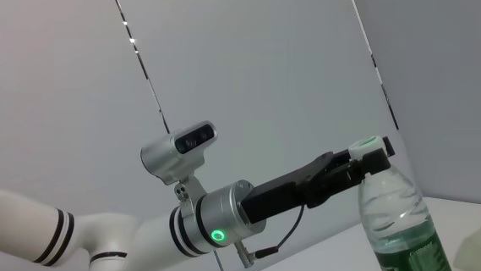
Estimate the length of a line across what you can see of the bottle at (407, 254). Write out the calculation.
Real size ≈ 5.8 cm
Opposite edges: (380, 266), (440, 241)
Apparent size = √((440 - 380)² + (266 - 241)²) = 65 px
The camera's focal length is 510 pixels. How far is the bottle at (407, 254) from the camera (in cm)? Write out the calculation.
Depth = focal length · real size / apparent size = 510 · 5.8 / 65 = 45.5 cm
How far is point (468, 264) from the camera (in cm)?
51.4
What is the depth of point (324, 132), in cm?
94.4
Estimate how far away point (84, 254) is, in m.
0.83
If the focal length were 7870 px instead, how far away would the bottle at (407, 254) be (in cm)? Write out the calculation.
Depth = focal length · real size / apparent size = 7870 · 5.8 / 65 = 702.2 cm
